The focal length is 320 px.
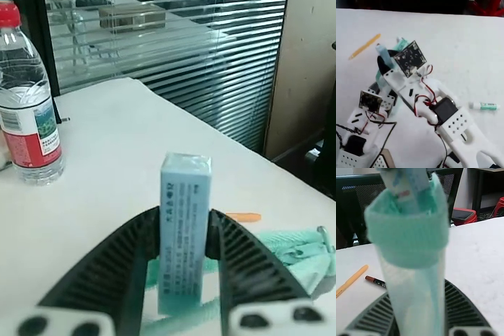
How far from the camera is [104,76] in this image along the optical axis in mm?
780

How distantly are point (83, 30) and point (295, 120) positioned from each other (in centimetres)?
83.4

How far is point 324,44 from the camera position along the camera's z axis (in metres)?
1.031

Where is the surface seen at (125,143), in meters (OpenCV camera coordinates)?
(-0.071, -0.042, 0.552)

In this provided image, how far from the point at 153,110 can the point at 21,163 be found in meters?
0.278

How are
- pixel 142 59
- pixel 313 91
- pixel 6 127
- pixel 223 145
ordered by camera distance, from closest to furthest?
pixel 6 127
pixel 223 145
pixel 142 59
pixel 313 91

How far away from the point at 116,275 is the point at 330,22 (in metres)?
1.149

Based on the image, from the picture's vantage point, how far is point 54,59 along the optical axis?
2.276ft

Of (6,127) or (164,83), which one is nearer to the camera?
(6,127)

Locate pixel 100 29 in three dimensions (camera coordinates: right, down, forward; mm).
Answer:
(-147, -305, 734)

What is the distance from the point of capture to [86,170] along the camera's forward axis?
0.493 m

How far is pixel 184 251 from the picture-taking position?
0.130 meters

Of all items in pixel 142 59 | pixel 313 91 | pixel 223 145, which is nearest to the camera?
pixel 223 145

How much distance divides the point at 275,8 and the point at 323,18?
15.4cm

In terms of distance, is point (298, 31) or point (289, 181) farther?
point (298, 31)

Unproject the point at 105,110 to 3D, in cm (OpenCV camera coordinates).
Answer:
(-11.7, -10.9, 63.0)

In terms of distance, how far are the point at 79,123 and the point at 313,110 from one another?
96.6 centimetres

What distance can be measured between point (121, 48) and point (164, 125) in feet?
0.966

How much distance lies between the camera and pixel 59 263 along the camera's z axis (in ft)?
1.215

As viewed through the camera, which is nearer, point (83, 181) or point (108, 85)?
point (83, 181)

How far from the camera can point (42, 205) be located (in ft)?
1.426

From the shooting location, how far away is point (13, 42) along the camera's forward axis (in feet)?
1.205

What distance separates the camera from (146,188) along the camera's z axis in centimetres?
46.8
